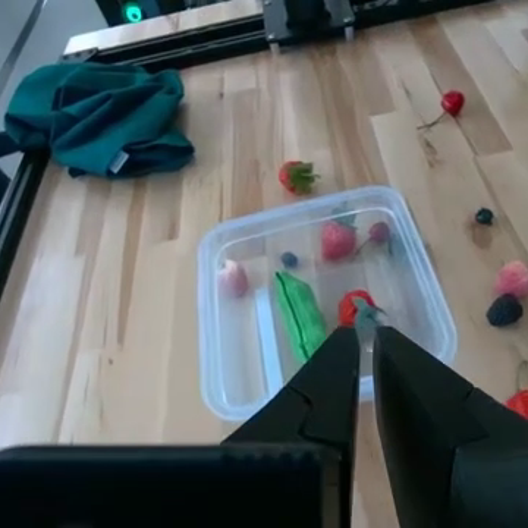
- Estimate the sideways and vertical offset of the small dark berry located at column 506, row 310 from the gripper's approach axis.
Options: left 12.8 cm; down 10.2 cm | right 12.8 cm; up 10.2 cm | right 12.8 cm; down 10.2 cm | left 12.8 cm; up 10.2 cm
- right 12.8 cm; down 10.2 cm
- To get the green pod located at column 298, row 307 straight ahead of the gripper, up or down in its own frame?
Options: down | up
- down
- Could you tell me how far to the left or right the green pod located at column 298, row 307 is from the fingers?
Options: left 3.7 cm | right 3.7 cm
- left 3.7 cm
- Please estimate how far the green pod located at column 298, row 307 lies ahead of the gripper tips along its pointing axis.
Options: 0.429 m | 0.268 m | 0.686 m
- 0.268 m
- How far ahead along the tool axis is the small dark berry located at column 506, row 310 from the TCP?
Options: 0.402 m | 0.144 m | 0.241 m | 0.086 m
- 0.241 m
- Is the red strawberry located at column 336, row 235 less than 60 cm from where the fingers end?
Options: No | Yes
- Yes
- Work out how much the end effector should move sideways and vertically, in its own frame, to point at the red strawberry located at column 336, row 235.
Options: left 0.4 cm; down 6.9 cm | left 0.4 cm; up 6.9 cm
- left 0.4 cm; down 6.9 cm
